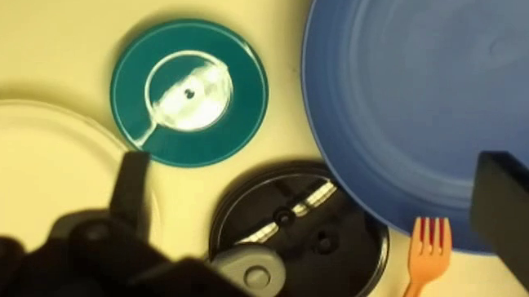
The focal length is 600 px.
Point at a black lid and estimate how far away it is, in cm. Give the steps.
Pixel: (286, 210)
Edges: (230, 190), (379, 277)
Apparent size = sqrt((379 - 230)**2 + (277 - 190)**2) = 173 px
Actual size ~ 12.2 cm
Depth = focal length * actual size / apparent size = 600 * 12.2 / 173 = 42.3 cm
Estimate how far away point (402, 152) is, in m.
0.390
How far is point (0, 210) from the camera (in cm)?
41.2
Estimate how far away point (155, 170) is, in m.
0.402
